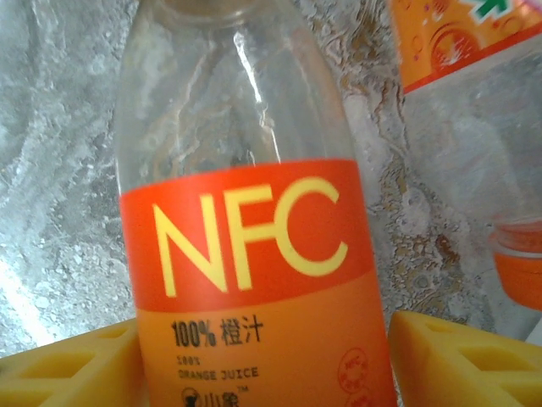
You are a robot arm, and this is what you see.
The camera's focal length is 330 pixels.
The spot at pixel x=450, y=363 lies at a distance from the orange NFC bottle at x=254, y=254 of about 4.4 centimetres.
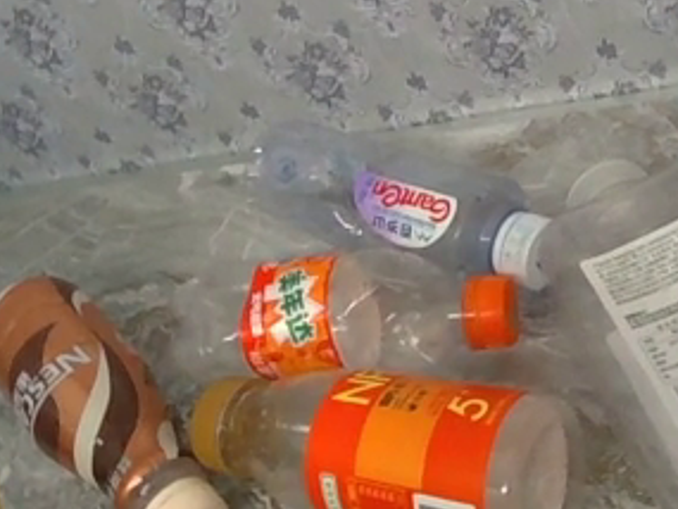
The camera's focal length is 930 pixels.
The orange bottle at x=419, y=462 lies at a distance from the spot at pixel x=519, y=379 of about 8.9 centimetres.
